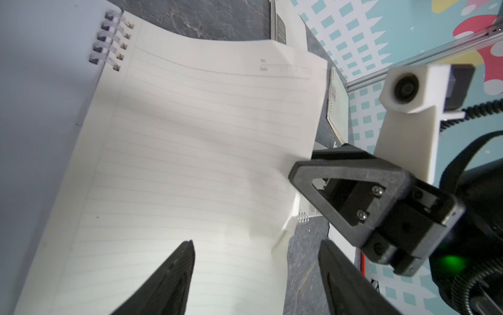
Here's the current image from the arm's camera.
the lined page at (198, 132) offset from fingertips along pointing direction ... 4.5 in
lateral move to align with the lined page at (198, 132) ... left: 2.3 in
